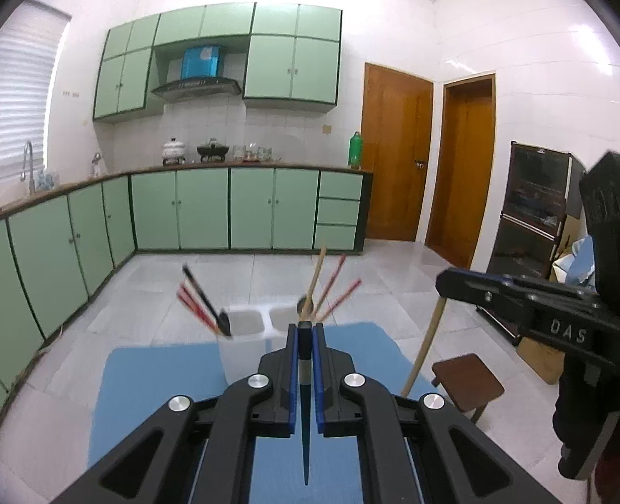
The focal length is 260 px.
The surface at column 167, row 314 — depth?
1.28 m
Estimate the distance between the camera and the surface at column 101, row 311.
1.17 m
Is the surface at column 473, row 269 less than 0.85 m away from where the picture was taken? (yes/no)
no
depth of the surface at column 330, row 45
1.67 m
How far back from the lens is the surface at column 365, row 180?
2.09 m
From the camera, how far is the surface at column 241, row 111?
2.17 m
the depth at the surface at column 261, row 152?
1.99 m
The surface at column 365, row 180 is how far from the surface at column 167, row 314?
1.80 m
